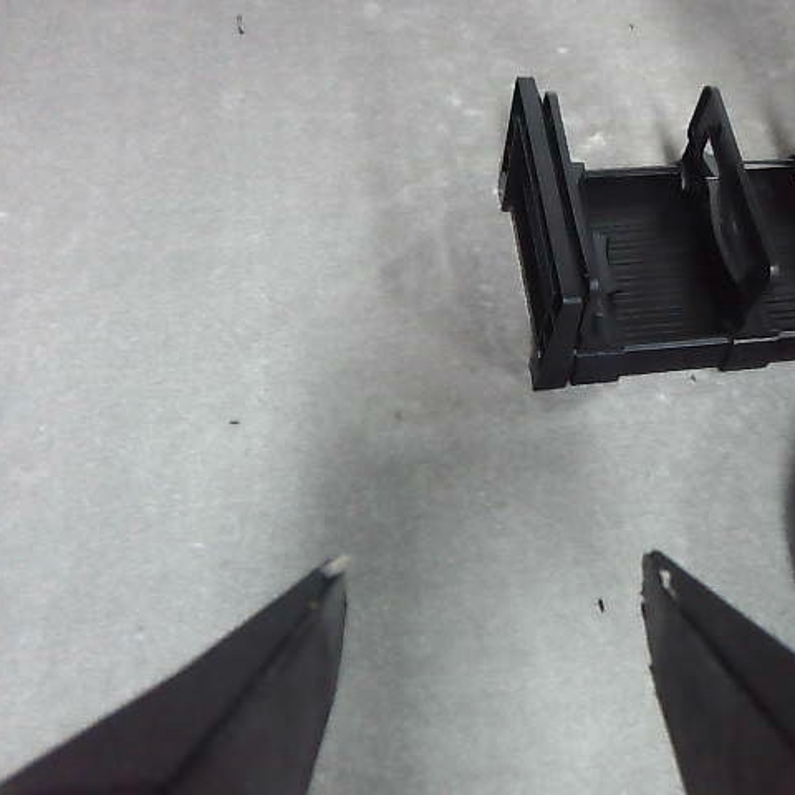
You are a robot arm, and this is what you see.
Could you estimate how far the rack at (701, 282) is from the fingertips of the gripper?
a) 56.3 cm
b) 15.4 cm
c) 29.4 cm

c) 29.4 cm

